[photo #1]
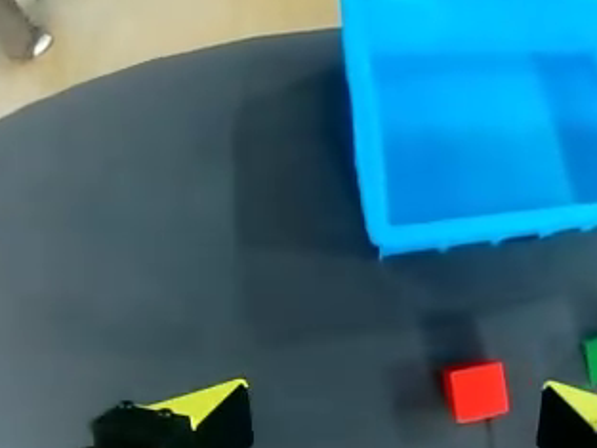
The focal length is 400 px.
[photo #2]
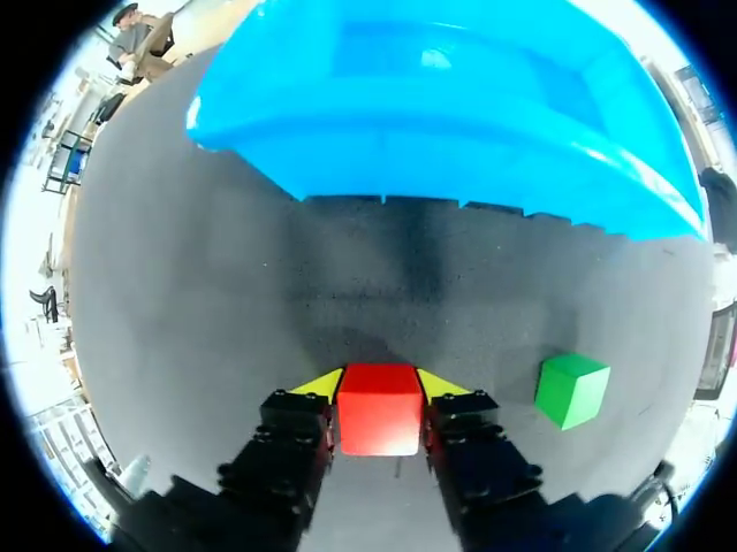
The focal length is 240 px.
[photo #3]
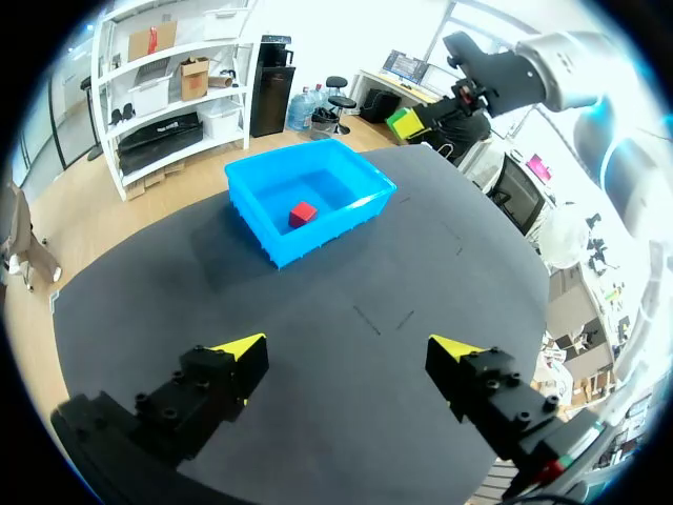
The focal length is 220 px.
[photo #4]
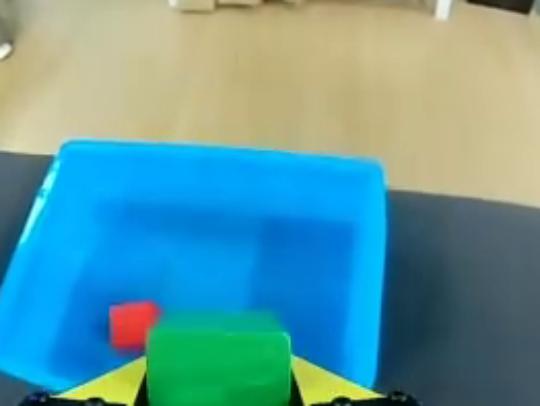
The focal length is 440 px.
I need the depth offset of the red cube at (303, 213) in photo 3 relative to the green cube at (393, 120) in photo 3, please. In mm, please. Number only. 93
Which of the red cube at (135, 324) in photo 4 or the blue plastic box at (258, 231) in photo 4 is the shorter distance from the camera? red cube
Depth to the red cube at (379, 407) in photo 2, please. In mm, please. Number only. 72
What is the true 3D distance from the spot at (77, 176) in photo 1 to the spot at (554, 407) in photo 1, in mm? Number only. 339
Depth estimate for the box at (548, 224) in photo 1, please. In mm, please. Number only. 162
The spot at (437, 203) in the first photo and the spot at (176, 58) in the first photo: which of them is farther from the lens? spot at (176, 58) in the first photo
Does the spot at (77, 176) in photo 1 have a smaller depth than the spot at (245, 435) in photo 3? no
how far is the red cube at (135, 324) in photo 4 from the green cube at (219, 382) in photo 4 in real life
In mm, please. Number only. 188
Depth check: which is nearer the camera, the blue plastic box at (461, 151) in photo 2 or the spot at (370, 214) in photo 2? blue plastic box at (461, 151) in photo 2
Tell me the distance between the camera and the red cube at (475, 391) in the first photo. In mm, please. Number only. 184
